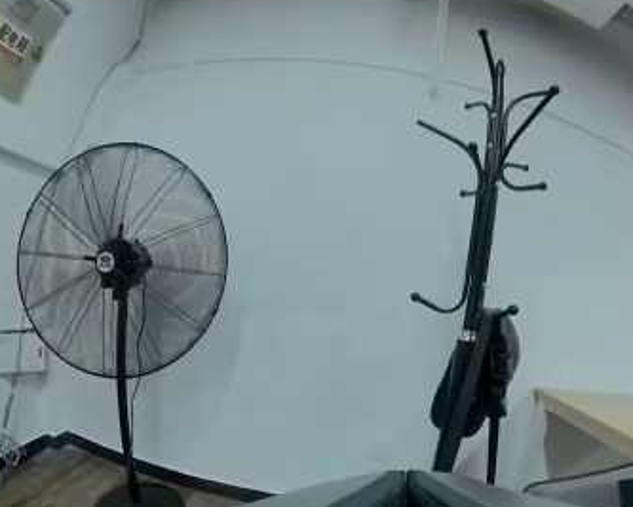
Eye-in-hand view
depth reading for the black coat stand at [479, 287] = 0.6 meters
